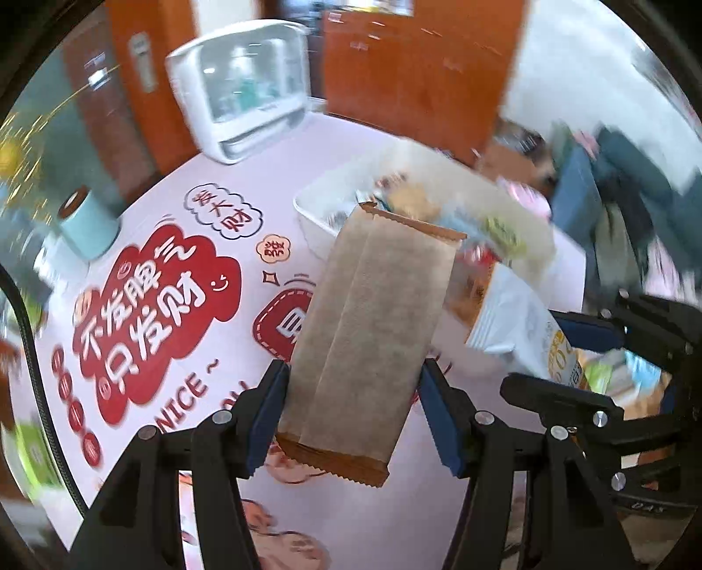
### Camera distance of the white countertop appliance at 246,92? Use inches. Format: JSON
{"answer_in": 15.7}

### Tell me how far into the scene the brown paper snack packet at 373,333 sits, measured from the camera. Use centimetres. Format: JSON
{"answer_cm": 10.7}

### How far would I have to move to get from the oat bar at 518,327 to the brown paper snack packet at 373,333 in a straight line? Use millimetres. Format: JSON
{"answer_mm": 71}

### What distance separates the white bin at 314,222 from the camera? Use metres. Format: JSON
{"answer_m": 0.287}

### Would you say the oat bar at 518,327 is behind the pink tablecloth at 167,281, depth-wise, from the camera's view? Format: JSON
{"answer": false}

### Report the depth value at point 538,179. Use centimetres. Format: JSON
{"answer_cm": 115.9}

